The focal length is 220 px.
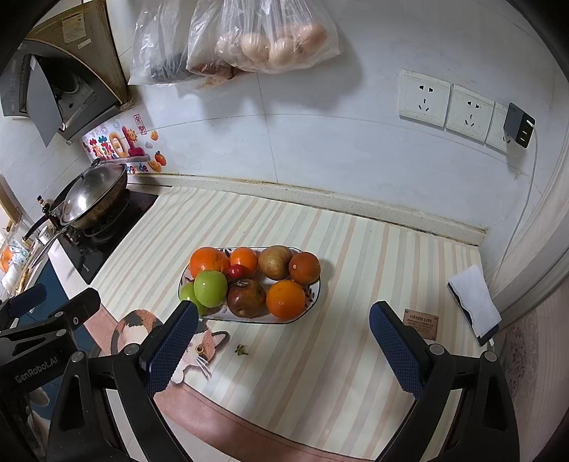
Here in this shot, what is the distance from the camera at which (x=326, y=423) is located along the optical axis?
241 millimetres

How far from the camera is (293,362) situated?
0.315m

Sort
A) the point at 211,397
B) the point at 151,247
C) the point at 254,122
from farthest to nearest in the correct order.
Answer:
the point at 151,247 → the point at 254,122 → the point at 211,397

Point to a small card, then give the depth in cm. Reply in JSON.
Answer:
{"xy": [420, 320], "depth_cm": 32.1}

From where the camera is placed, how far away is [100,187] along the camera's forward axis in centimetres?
49.6

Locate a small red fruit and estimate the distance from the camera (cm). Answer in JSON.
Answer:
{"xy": [235, 271], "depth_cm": 35.7}

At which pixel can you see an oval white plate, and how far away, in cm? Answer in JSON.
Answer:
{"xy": [315, 297], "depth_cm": 36.0}

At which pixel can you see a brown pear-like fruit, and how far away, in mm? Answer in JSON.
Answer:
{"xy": [275, 262], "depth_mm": 370}

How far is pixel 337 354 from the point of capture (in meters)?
0.314

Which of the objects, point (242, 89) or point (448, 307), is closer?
point (448, 307)

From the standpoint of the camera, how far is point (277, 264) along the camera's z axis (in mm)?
369

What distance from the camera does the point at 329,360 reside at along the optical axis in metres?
0.310

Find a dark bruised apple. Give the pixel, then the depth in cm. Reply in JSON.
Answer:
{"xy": [246, 297], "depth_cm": 33.0}

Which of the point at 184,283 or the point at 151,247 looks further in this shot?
the point at 151,247

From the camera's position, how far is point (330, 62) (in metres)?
0.273

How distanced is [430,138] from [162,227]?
69.1 cm

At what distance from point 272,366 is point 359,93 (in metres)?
0.481

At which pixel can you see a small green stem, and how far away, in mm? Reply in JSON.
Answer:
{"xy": [242, 350], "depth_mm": 337}

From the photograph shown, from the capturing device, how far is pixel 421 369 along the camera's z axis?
0.060 meters

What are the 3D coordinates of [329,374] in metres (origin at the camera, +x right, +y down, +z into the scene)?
(0.073, 0.208, 0.295)

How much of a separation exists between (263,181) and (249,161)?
6.6cm

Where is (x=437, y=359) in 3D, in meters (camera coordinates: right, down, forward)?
(0.060, 0.046, 0.061)

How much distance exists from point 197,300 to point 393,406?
369 mm
